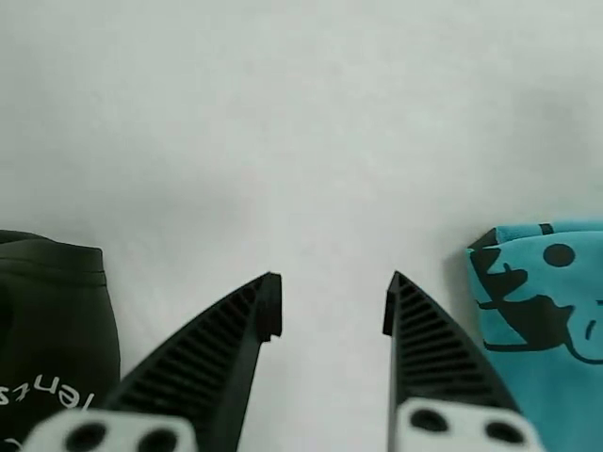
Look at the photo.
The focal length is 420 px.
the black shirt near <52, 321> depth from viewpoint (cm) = 19
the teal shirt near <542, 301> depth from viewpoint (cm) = 18
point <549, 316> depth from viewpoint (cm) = 18
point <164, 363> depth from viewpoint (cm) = 9
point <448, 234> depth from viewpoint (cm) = 20
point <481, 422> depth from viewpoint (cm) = 7
